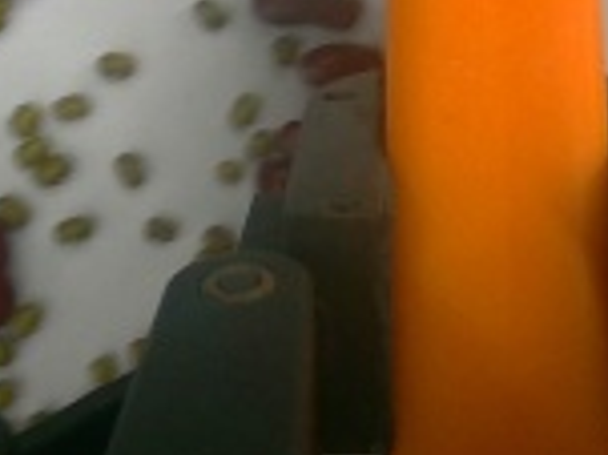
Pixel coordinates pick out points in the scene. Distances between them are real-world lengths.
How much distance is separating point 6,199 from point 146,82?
1.08 inches

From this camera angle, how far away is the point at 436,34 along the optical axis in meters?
0.073

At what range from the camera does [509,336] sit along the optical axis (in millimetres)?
75

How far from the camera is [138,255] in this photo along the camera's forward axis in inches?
5.56

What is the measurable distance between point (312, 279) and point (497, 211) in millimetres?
17

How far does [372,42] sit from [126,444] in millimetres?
103

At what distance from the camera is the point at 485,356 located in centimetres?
7.5

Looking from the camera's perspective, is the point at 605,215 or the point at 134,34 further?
the point at 134,34

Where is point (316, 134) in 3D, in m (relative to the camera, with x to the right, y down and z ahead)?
(0.001, -0.009, 0.089)

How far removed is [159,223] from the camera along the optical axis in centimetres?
14.1

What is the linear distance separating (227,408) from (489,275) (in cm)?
2.7

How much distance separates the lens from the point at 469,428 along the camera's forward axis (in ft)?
0.248

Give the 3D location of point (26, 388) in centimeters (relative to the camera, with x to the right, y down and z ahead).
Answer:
(-4.0, 2.4, 13.8)

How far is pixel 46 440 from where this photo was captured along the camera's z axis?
71 mm

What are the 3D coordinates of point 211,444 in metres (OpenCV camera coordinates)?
(-0.005, 0.013, 0.057)

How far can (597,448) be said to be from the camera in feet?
0.249

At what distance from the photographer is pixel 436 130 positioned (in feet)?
0.244

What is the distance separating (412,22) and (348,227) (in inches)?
0.75

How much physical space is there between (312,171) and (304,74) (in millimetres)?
67

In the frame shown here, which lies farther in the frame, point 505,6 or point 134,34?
point 134,34
